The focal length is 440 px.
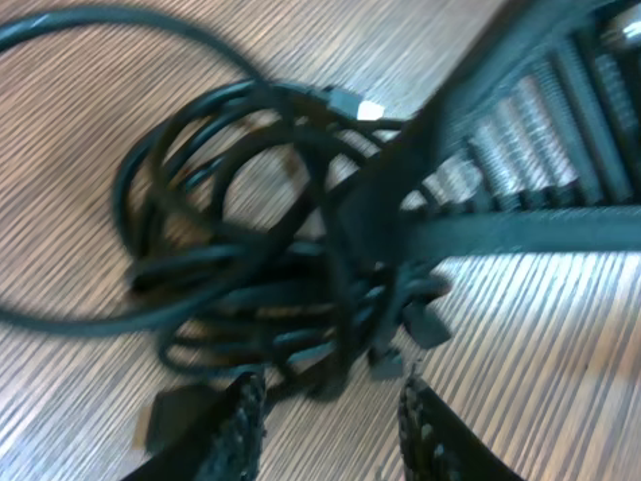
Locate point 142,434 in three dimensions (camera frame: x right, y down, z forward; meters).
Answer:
(-0.068, 0.074, 0.168)

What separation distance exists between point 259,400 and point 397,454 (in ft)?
0.463

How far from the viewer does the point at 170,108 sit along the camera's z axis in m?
0.190

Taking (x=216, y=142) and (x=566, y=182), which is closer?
(x=566, y=182)

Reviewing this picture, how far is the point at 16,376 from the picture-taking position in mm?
157

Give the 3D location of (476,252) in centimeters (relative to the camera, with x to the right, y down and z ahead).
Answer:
(3.3, 0.3, 9.0)

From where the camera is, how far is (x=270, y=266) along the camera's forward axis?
0.404 feet

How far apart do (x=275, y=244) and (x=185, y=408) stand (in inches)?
3.45

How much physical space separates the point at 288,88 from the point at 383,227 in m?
0.134

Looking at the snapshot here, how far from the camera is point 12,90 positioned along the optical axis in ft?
0.559

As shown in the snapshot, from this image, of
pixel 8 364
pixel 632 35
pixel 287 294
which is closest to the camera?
pixel 632 35

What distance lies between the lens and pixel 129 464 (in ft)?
0.541

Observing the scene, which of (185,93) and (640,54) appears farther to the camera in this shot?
(185,93)

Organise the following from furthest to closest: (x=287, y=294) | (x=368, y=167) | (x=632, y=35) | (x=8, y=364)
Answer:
1. (x=8, y=364)
2. (x=287, y=294)
3. (x=368, y=167)
4. (x=632, y=35)

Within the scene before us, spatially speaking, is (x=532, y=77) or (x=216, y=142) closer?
(x=532, y=77)

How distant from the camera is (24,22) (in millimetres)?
175

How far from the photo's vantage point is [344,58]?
225mm

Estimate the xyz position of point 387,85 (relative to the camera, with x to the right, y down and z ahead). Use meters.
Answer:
(0.036, -0.082, 0.231)

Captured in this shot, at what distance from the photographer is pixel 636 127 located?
7.5cm

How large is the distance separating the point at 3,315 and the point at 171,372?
0.203ft

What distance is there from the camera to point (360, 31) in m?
0.230

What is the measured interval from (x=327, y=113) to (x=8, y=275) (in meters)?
0.140

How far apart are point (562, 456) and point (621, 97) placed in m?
0.232
